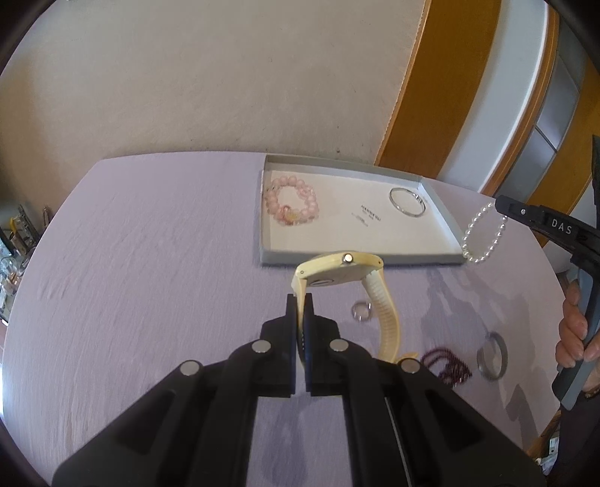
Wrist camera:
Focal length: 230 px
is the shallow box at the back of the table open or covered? it's open
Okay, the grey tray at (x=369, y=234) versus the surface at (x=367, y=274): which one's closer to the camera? the surface at (x=367, y=274)
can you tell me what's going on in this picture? a black gripper is holding a pale yellow watch over a table with a cloth on it, with bracelets and rings lying around and in a shallow box, while another hand-held gripper on the right holds a string of white beads.
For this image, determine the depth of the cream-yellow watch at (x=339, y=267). 11.0cm
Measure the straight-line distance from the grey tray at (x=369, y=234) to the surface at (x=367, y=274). 18.7cm
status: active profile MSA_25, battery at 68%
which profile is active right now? MSA_25
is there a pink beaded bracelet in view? yes, there is
